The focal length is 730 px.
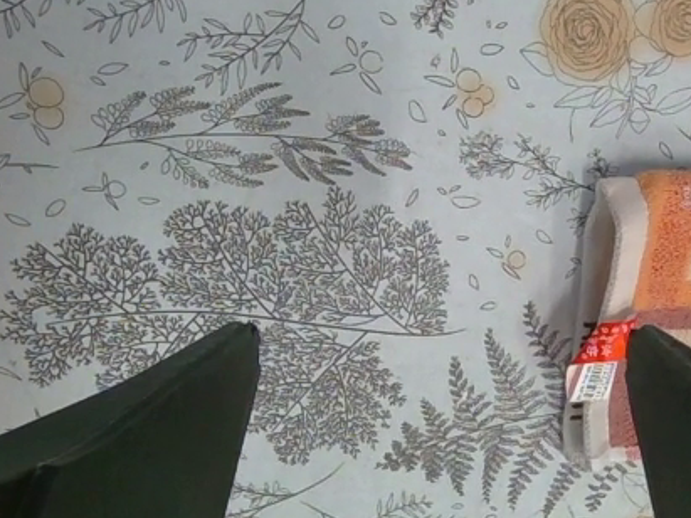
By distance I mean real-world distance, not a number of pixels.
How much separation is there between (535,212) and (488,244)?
0.023m

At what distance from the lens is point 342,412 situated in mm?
286

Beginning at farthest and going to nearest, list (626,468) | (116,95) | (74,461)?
1. (626,468)
2. (116,95)
3. (74,461)

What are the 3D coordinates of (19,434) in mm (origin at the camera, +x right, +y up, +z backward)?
(-39, -22, -96)

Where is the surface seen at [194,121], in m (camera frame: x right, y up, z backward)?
(-0.050, 0.047, -0.254)

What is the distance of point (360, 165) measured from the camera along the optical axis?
26.4 centimetres

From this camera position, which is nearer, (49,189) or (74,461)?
(74,461)

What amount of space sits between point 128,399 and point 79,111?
168 millimetres

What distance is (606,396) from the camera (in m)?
0.285

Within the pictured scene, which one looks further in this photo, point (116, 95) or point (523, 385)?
point (523, 385)

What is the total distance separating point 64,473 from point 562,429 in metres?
0.256

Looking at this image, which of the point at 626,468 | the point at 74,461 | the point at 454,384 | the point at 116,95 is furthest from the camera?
the point at 626,468

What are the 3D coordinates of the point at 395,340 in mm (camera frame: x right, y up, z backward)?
(20, -31, -282)

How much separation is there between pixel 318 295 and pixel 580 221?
10.8cm

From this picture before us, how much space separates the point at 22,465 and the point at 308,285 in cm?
19.1

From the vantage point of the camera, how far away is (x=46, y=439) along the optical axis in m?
0.092

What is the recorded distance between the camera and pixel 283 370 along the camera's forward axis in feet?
0.914

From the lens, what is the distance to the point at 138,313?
26.7cm

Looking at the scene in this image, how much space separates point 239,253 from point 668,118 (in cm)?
17.6

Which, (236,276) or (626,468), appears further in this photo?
(626,468)

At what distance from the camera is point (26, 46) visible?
243 mm

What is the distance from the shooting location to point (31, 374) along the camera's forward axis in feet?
0.875

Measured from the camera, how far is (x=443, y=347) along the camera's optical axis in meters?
0.285
